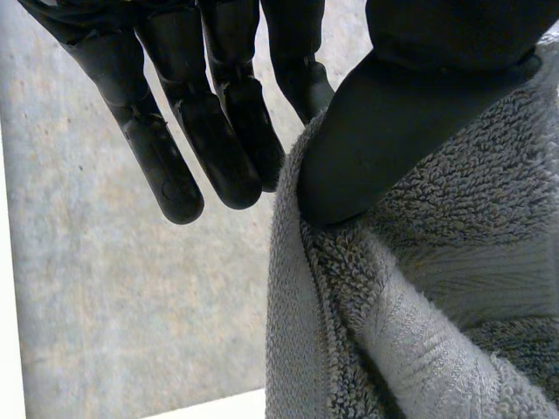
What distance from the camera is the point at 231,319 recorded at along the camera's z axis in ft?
2.159

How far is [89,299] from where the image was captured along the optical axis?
2.005 ft

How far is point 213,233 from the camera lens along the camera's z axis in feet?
2.193

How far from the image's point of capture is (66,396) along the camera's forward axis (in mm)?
588

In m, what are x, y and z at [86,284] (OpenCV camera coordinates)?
(-0.348, 0.129, 0.613)

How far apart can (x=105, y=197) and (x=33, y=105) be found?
21.4 centimetres

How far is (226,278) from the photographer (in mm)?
664

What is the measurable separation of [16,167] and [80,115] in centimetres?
14.4

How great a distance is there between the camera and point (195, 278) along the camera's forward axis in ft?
2.140

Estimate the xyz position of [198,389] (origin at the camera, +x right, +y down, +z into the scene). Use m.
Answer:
(-0.152, 0.330, 0.632)

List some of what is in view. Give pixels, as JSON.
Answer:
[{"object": "towel", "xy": [419, 289]}]

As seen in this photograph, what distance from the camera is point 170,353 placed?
62.9 cm

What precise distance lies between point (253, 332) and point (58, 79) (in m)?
0.606

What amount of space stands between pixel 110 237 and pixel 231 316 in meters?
0.270

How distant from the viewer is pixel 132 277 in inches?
24.79
